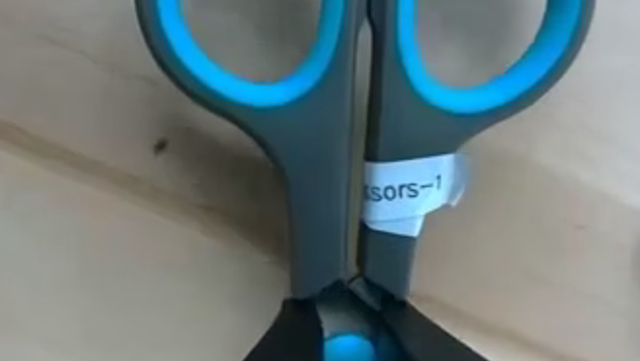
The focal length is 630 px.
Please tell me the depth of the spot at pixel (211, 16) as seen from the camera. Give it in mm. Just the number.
111
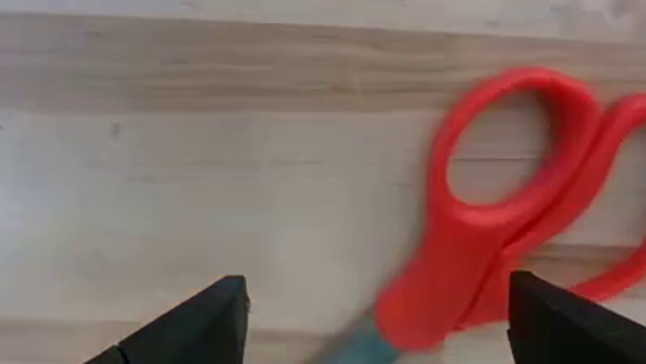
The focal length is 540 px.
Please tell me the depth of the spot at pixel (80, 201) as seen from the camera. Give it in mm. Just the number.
126
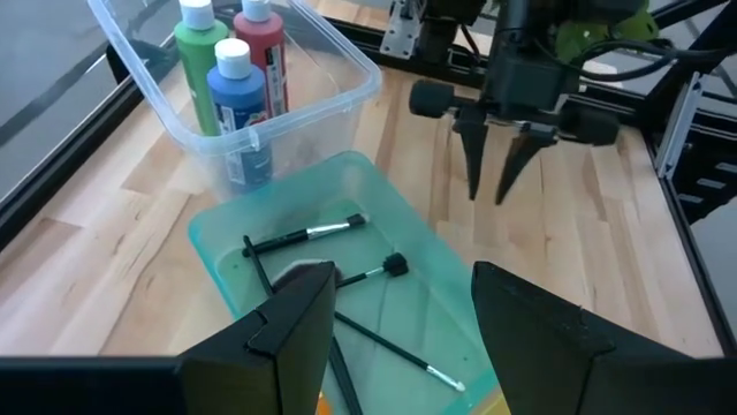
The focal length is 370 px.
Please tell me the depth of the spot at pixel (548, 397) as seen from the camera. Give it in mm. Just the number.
69
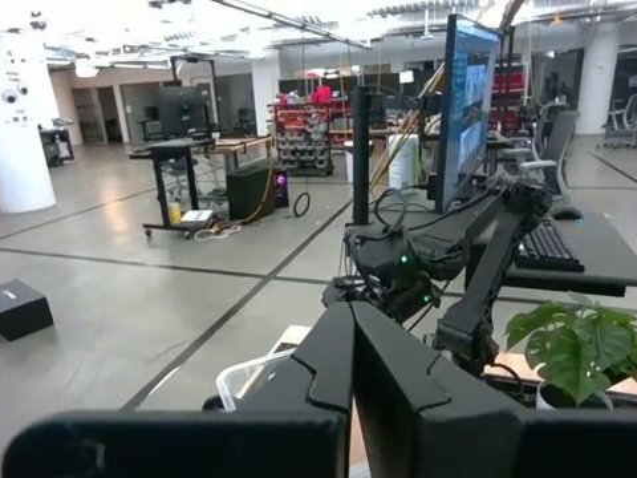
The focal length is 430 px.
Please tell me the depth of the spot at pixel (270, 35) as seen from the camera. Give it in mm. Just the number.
5807
